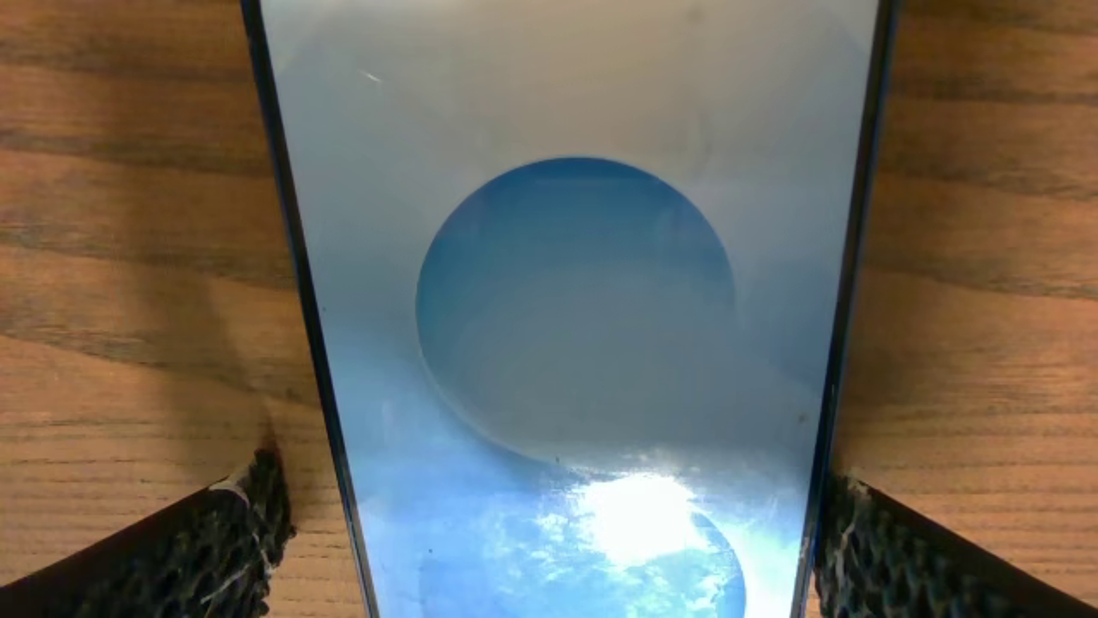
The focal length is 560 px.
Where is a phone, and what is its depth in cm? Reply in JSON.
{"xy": [573, 169], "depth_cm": 7.4}
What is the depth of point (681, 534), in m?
0.095
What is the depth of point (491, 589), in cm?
10.0
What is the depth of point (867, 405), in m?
0.091
